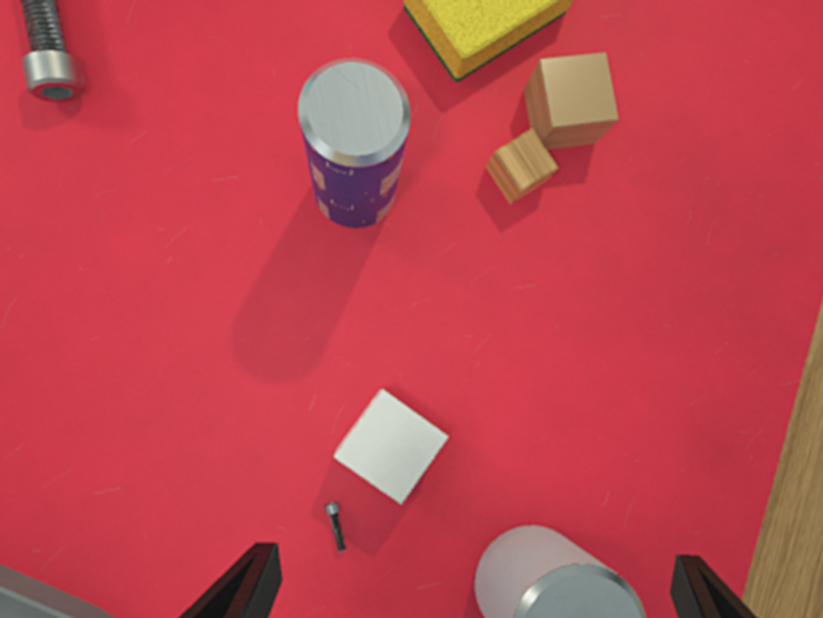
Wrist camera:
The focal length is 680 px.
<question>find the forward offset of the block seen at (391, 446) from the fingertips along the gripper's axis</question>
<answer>22.5 centimeters forward.</answer>
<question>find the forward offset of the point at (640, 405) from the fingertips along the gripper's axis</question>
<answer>30.7 centimeters forward.</answer>
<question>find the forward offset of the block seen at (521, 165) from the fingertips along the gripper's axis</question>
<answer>33.7 centimeters forward.</answer>
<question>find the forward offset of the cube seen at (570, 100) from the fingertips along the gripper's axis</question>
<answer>34.8 centimeters forward.</answer>
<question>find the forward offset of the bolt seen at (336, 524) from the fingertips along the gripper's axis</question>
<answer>23.1 centimeters forward.</answer>
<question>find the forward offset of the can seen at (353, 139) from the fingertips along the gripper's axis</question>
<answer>21.7 centimeters forward.</answer>
